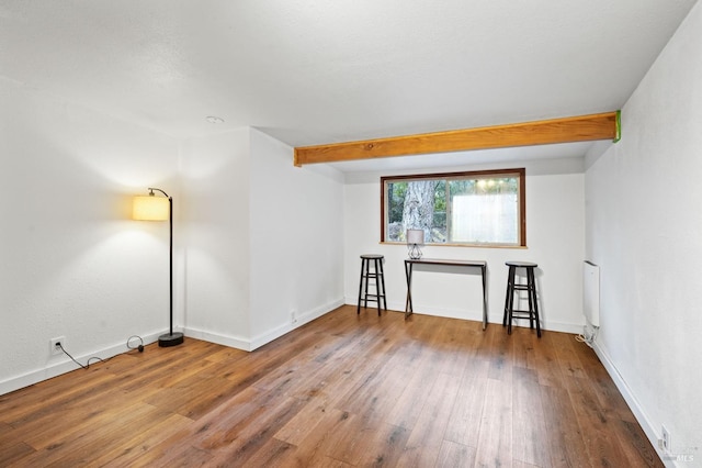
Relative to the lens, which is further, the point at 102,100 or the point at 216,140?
the point at 216,140

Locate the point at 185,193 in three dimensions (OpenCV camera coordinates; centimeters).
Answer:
(-192, -47, 361)

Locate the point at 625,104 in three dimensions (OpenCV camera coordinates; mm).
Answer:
(2153, -1010, 2434)

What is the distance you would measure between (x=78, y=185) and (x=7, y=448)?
1987 millimetres

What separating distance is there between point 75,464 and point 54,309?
1.51 meters

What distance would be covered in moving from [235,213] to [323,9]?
2323 millimetres

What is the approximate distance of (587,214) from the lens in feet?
12.2

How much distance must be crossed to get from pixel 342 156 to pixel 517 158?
228cm

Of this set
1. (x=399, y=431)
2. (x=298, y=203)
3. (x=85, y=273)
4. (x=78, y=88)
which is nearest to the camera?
(x=399, y=431)

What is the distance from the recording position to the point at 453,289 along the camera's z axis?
452 cm

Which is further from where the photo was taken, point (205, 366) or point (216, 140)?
point (216, 140)

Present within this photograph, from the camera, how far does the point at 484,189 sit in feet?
14.8

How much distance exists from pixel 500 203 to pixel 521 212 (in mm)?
305

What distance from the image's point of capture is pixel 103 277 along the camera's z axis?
2961 mm

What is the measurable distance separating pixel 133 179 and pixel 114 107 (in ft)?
2.43

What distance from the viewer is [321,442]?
1.86m

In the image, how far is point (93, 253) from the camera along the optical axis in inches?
113

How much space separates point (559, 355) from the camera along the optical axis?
3.18 m

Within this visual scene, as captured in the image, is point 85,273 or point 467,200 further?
point 467,200

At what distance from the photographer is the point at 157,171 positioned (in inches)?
135

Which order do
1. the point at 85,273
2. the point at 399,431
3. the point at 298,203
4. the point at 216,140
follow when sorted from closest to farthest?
1. the point at 399,431
2. the point at 85,273
3. the point at 216,140
4. the point at 298,203

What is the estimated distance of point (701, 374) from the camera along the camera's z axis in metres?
1.39

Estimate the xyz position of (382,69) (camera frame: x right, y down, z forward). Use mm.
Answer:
(201, -1056, 2000)
